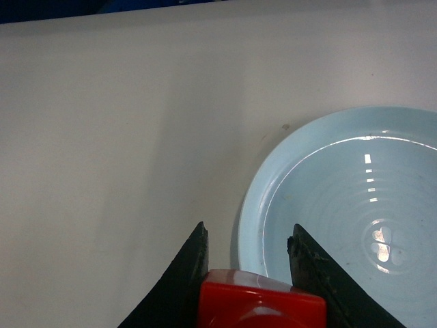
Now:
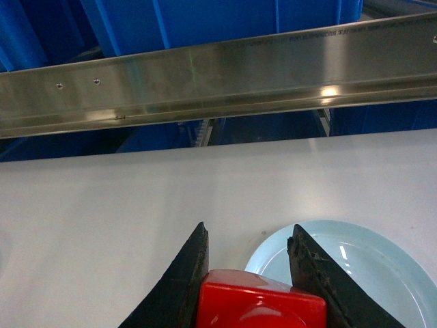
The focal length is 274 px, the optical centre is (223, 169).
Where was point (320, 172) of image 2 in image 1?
[381, 40]
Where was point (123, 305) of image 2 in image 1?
[84, 217]
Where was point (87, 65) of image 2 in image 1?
out of view
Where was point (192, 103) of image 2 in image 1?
out of view
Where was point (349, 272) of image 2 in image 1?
[417, 188]
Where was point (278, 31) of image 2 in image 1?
out of view
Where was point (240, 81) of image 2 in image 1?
out of view
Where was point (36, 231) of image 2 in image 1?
out of view
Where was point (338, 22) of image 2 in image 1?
out of view
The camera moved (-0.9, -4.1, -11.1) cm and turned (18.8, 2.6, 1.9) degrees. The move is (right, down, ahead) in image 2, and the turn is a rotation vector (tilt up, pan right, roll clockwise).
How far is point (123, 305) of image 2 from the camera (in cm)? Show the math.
In image 1: (84, 217)
Lens distortion: small
With the camera's turn undone = (84, 217) rotated by (-18.8, -2.6, -1.9) degrees = (52, 328)
Parallax in x = 52 − 123 = -71 px
Pixels from centre = 52 − 223 = -171 px
Depth = (focal length × move right − pixels from centre × move ahead) ÷ parallax = (274 × (-0.9) − (-171) × (-11.1)) ÷ (-71) = (-246.6 − 1898.1) ÷ (-71) = -2144.7 ÷ (-71) = 30.2 cm
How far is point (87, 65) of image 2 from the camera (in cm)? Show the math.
In image 1: out of view, so can't triangulate
Depth by eye ≈ 35.5 cm
